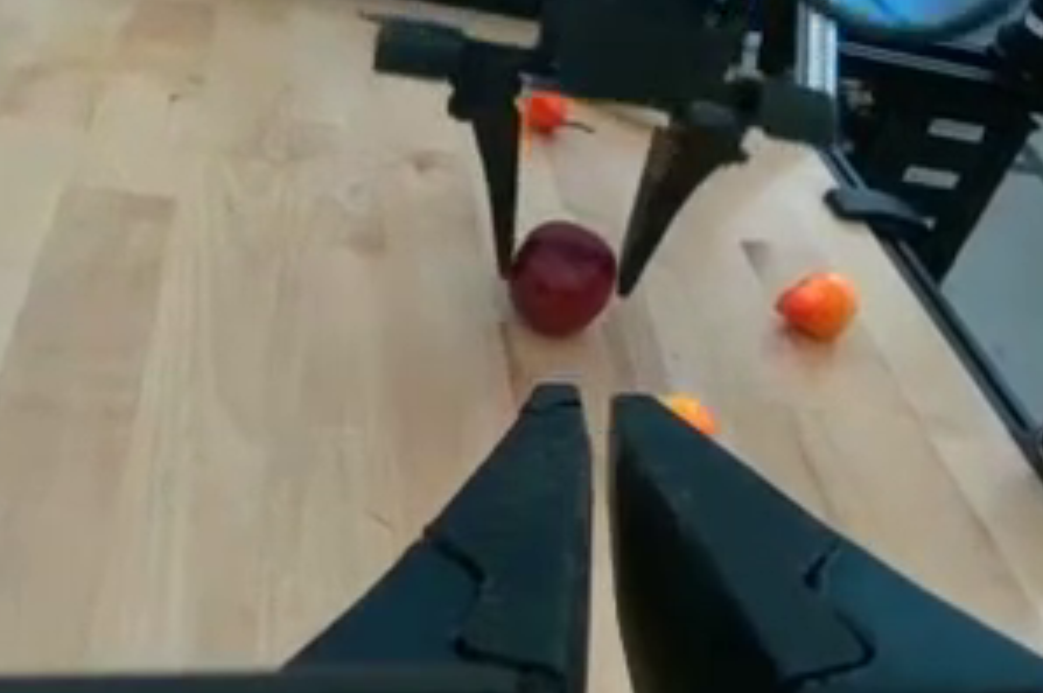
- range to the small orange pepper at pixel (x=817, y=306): 52 centimeters.
